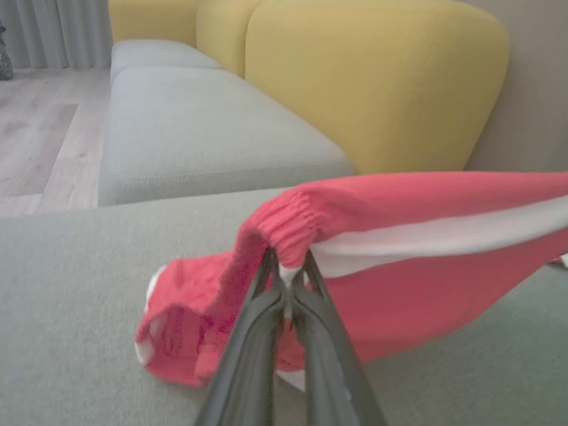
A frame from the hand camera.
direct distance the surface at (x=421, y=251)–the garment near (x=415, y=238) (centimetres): 0.7
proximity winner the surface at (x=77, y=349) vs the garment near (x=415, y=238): garment near (x=415, y=238)
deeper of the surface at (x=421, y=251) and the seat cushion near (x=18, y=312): seat cushion near (x=18, y=312)
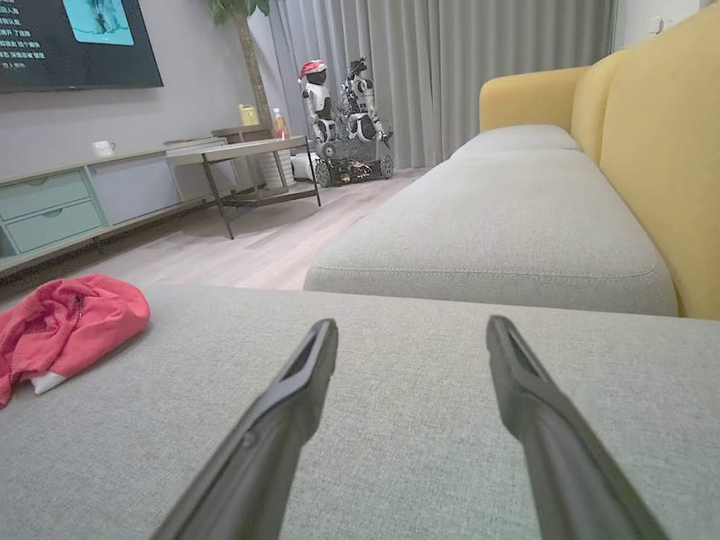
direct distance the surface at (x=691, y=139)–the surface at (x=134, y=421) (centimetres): 69.7
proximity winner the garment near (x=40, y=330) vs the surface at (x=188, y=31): garment near (x=40, y=330)
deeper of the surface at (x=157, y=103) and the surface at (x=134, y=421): surface at (x=157, y=103)
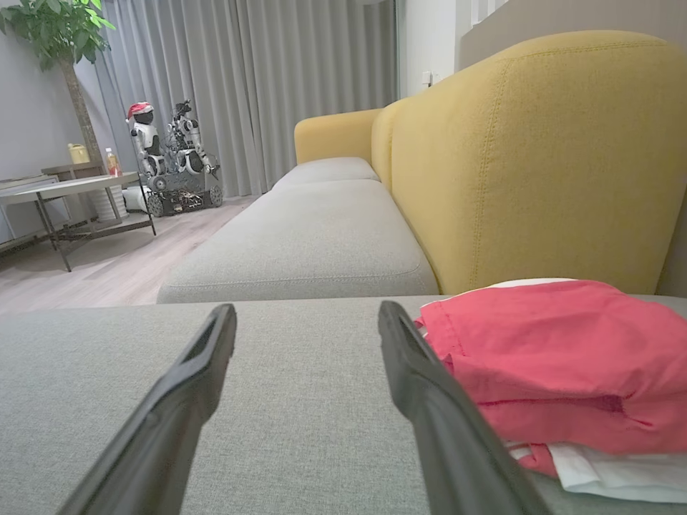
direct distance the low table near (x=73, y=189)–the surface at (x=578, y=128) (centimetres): 226.1
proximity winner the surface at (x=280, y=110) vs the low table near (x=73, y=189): low table near (x=73, y=189)
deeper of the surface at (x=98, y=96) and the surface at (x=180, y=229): surface at (x=98, y=96)
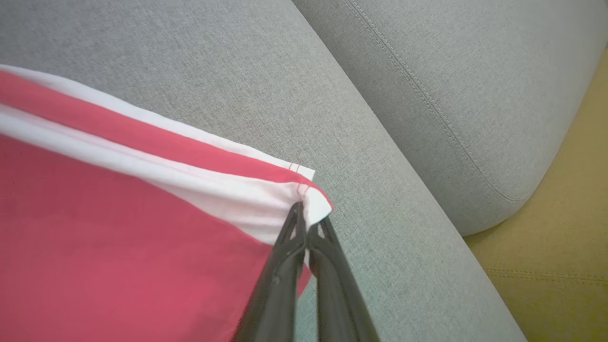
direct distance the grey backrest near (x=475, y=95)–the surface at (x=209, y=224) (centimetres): 37.4
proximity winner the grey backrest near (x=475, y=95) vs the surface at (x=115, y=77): surface at (x=115, y=77)
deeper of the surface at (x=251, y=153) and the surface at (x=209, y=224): surface at (x=251, y=153)
